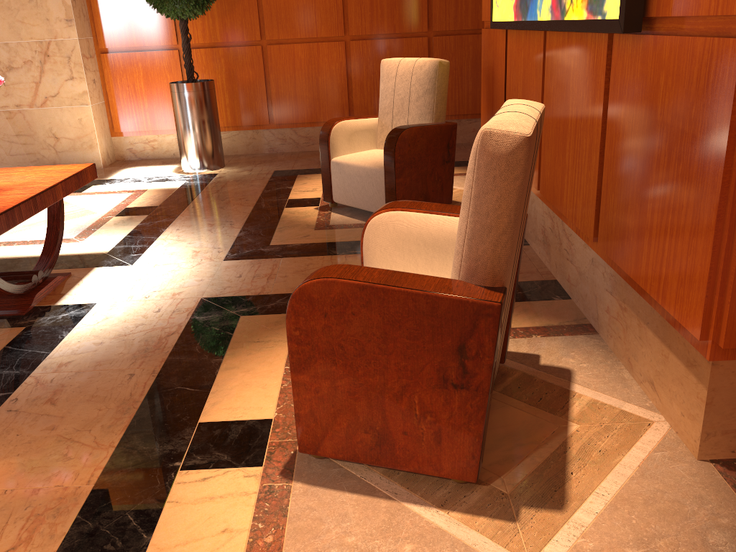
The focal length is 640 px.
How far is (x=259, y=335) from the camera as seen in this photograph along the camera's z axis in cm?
264

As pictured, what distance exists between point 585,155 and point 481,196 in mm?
1130

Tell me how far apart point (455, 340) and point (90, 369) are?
1574 millimetres

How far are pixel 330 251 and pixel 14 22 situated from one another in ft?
13.7

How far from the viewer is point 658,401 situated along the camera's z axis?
2.00 meters

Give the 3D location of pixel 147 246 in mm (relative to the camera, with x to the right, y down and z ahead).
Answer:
(-1319, -22, 3813)

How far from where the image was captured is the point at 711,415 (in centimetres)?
173

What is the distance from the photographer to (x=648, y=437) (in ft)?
6.18

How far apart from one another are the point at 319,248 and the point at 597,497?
225cm

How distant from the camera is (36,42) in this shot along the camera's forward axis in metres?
5.77

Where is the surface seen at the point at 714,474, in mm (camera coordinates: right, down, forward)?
(938, 605, 1725)

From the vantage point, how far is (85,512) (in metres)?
1.70

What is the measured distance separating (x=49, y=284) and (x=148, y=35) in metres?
3.67

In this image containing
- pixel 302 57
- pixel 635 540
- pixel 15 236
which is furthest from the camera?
pixel 302 57

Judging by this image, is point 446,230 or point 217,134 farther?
point 217,134

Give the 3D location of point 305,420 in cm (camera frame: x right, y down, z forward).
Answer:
(-18, 47, 178)

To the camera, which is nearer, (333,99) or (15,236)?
(15,236)

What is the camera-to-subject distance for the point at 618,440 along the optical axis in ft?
6.17

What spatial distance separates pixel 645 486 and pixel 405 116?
2.97 metres

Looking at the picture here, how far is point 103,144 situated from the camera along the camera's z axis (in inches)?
245

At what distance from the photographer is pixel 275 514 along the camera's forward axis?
166 cm

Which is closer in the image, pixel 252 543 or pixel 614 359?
pixel 252 543

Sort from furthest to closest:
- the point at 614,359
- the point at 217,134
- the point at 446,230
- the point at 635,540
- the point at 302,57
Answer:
1. the point at 302,57
2. the point at 217,134
3. the point at 614,359
4. the point at 446,230
5. the point at 635,540
